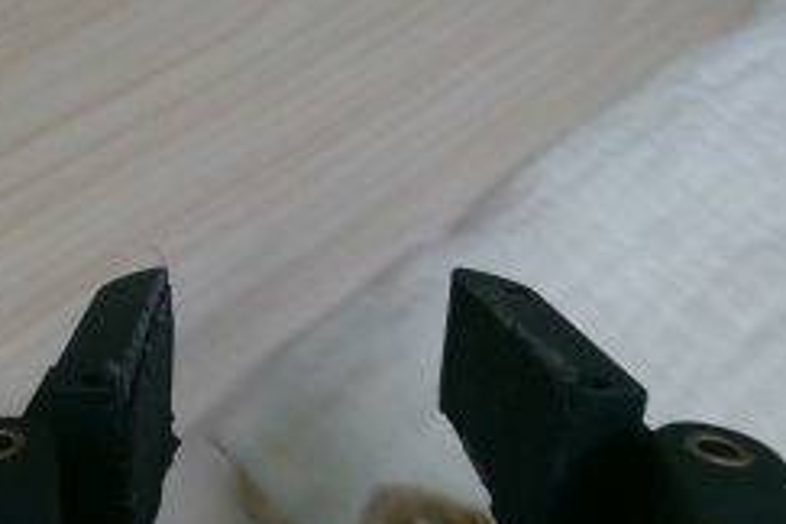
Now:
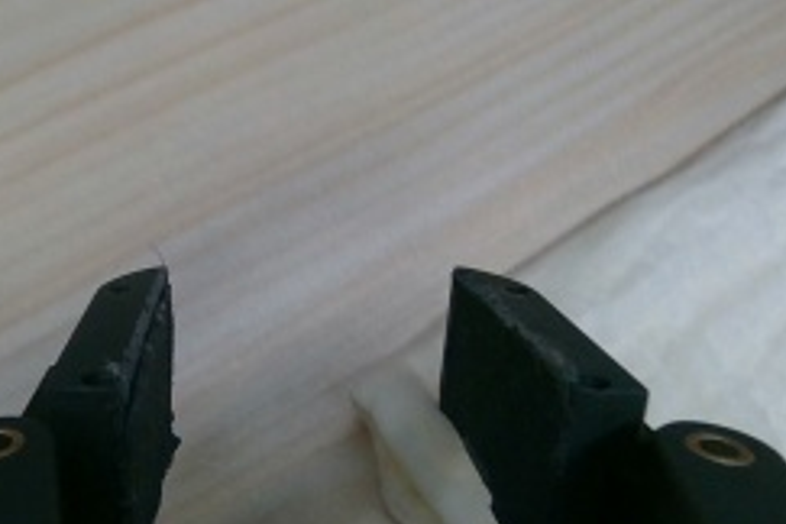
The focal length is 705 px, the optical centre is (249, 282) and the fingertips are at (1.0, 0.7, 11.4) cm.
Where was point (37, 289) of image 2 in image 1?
[4, 326]
